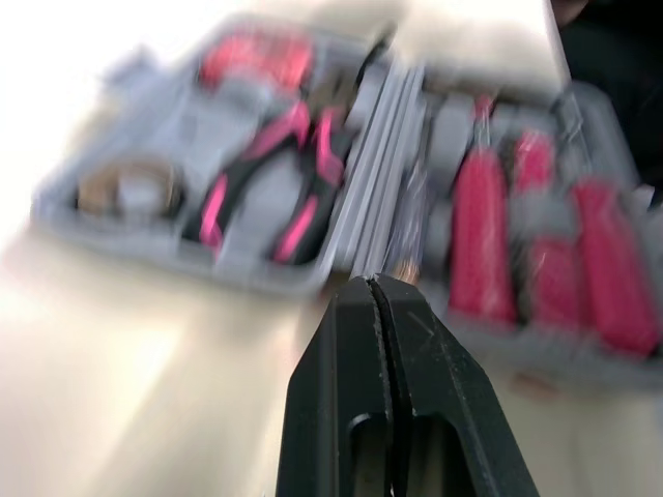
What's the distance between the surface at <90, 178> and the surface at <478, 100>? approximately 21.8 centimeters
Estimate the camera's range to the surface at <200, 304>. approximately 15.7 centimeters
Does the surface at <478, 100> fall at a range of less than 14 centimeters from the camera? nope
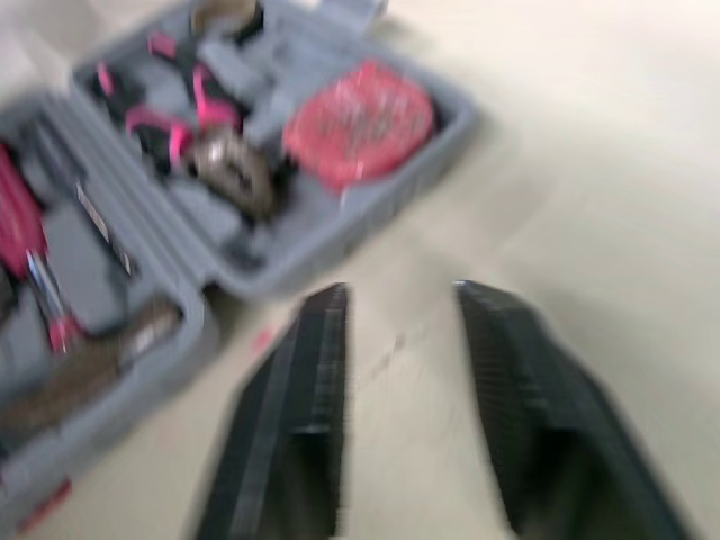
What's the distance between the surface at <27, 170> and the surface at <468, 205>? approximately 22.3 centimeters
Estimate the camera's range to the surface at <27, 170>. approximately 22.5 centimeters
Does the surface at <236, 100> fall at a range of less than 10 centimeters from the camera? nope
